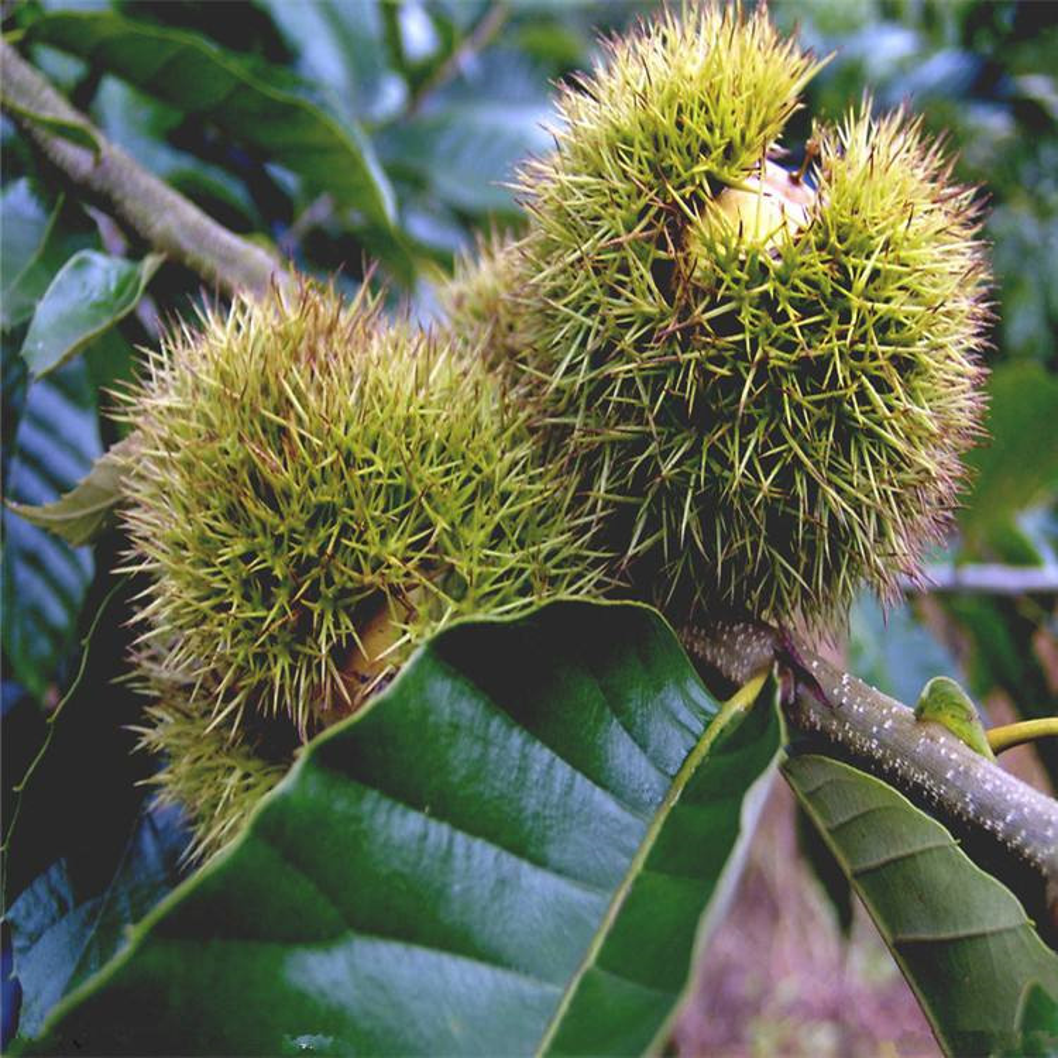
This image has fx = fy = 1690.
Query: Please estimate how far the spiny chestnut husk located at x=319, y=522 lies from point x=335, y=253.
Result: around 0.190 m
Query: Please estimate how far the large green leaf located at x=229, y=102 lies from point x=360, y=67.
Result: around 0.111 m
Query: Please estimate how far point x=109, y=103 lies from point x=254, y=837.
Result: around 0.237 m
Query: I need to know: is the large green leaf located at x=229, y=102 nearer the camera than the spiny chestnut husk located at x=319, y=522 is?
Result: no
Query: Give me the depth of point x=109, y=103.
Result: around 0.386 m
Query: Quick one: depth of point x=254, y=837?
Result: around 0.202 m
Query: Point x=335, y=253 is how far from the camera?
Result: around 0.414 m
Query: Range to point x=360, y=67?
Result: around 0.433 m
